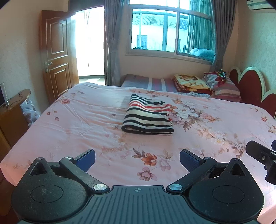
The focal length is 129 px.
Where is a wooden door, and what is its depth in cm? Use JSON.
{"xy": [55, 55], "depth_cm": 169.4}
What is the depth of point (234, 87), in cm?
144.7
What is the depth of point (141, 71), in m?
2.208
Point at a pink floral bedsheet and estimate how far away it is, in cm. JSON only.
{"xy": [77, 120], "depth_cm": 58.3}
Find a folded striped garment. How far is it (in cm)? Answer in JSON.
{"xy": [148, 117], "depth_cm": 59.2}
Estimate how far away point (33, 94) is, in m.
1.524
